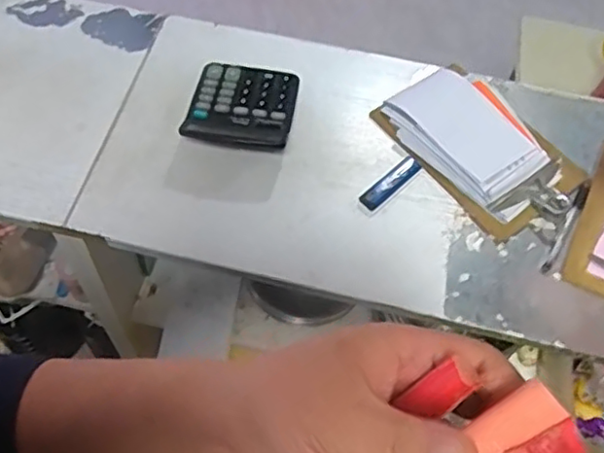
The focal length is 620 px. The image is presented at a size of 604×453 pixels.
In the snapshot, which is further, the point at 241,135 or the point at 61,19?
the point at 61,19

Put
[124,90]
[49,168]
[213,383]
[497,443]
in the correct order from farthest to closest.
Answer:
[124,90]
[49,168]
[213,383]
[497,443]

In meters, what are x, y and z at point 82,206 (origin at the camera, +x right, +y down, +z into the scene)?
(-0.233, -0.021, 0.652)

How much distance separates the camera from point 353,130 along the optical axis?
28.82 inches

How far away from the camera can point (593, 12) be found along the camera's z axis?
2.375m

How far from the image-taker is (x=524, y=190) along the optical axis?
2.261ft

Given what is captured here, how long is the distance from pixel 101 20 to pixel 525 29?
0.965 m

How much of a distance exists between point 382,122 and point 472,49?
1921 millimetres

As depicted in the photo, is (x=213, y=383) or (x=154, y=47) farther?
(x=154, y=47)

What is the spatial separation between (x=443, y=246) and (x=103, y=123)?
15.94 inches

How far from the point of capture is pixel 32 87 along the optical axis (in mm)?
737

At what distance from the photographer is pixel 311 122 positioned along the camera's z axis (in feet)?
2.385

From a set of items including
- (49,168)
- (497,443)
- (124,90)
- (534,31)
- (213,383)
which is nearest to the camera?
(497,443)

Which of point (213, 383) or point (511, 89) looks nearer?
point (213, 383)

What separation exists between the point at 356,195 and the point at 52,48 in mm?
433

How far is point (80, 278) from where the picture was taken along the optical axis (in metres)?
0.855

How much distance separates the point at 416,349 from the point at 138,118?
0.532 meters

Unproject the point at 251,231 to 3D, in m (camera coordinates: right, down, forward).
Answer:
(-0.054, 0.006, 0.665)

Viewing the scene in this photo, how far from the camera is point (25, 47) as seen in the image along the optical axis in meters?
0.771

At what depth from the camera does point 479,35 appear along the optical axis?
8.162ft

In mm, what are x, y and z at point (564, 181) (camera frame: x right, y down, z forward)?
(291, -50, 706)

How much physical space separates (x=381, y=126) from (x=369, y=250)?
16.1 cm

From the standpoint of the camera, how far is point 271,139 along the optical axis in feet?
2.278
